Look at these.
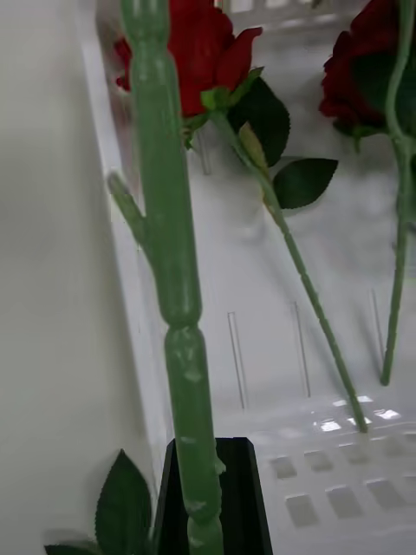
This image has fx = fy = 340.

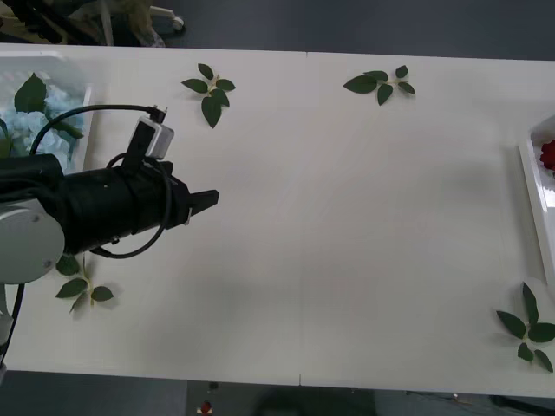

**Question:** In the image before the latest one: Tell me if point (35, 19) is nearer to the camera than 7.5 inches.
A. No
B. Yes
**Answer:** A

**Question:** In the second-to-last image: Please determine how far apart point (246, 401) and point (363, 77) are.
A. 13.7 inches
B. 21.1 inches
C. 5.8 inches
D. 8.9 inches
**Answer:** D

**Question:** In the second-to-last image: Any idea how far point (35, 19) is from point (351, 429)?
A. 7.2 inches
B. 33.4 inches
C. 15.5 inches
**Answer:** C

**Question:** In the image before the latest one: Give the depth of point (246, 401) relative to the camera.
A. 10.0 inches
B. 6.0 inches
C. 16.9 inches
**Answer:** A

